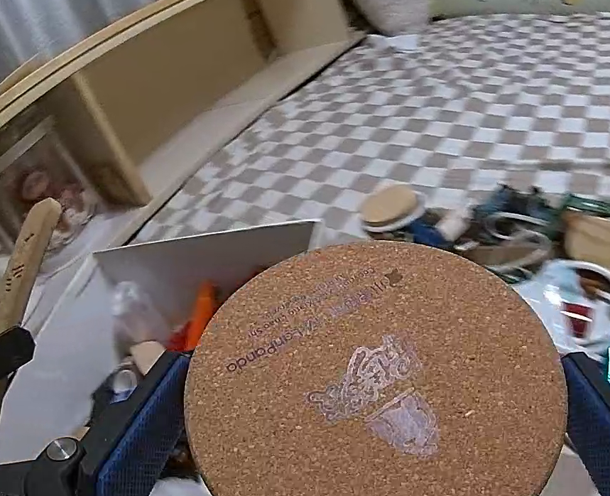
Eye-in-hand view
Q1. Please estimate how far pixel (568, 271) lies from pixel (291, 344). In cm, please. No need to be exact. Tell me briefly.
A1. 30 cm

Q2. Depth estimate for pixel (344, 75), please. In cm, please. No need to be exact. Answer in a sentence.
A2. That's 89 cm.

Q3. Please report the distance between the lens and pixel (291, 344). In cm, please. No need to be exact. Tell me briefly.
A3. Estimated at 11 cm.

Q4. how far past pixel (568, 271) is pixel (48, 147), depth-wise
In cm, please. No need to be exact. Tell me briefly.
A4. 30 cm farther.

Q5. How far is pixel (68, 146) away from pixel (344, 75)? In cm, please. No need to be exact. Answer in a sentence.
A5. I'd say 58 cm.

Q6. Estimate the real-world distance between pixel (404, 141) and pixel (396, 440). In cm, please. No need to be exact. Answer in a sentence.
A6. It comes to 59 cm.

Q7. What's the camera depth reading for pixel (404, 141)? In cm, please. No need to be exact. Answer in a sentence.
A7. I'd estimate 62 cm.

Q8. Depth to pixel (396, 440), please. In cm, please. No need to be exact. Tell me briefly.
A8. Roughly 9 cm.

